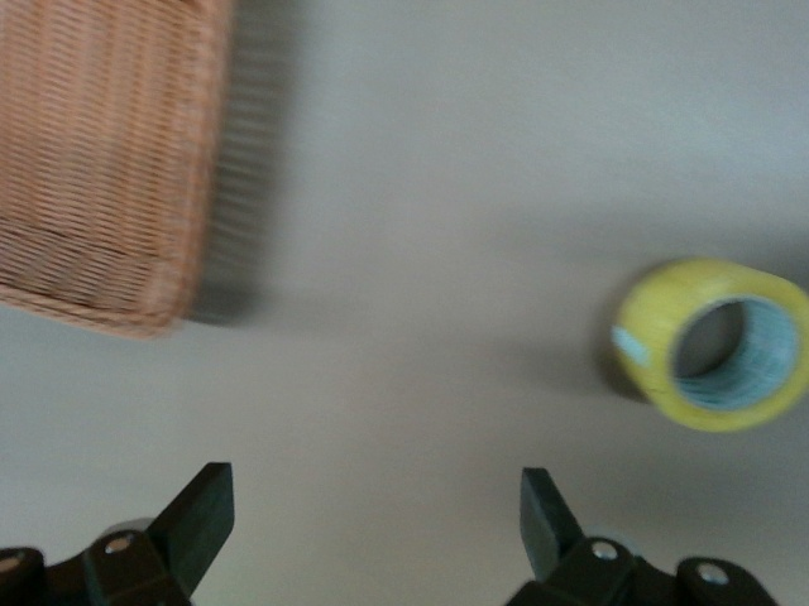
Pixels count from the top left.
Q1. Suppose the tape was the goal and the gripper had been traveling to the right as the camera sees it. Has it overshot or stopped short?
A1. stopped short

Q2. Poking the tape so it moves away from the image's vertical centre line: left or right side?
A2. left

